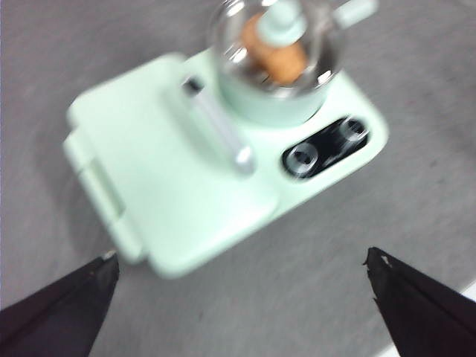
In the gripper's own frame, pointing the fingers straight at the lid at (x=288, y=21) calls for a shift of 1.8 inches to the right and 3.9 inches up.
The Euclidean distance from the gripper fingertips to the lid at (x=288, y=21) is 11.9 inches.
